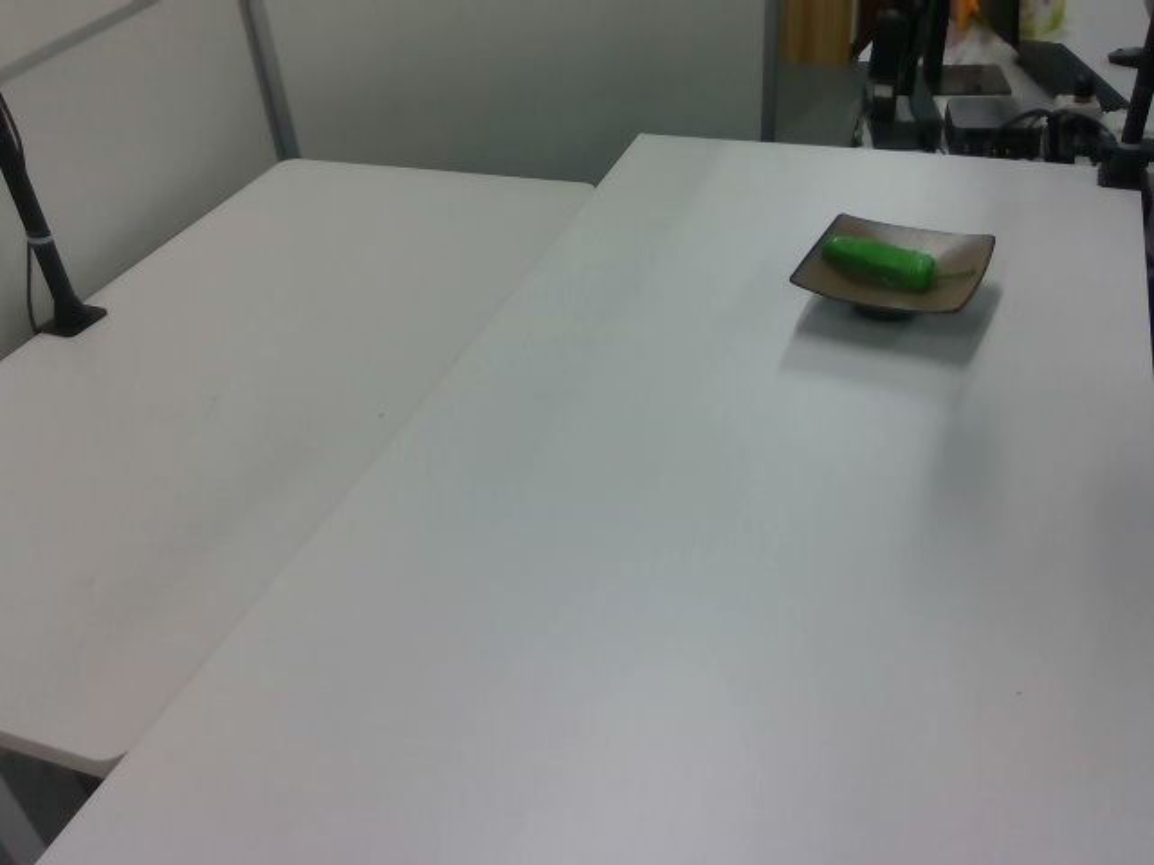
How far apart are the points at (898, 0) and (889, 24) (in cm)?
3.4
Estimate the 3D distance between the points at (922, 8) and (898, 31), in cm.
8.0
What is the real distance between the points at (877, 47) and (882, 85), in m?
0.04
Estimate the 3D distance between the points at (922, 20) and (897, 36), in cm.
5.1
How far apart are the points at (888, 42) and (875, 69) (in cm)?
2.5
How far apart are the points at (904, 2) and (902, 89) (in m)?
0.13
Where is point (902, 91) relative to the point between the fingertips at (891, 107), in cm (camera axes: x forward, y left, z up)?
3.0, -2.0, 2.5
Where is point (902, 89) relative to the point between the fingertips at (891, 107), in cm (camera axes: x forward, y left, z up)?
2.9, -1.9, 2.7
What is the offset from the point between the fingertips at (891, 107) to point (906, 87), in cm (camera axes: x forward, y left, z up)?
2.7, -2.2, 2.8
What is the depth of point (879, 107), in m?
1.04
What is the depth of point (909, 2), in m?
1.00
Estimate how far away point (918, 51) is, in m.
1.09
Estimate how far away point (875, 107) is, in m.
1.04
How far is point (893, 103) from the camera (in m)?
1.04
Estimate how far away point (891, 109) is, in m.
1.04
